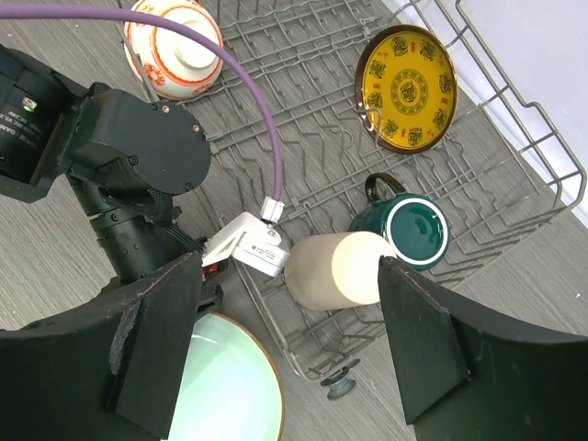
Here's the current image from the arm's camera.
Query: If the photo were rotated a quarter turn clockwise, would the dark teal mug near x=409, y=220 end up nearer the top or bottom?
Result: bottom
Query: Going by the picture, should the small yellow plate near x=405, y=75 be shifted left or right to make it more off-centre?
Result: right
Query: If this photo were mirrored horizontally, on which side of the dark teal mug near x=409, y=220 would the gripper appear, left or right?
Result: right
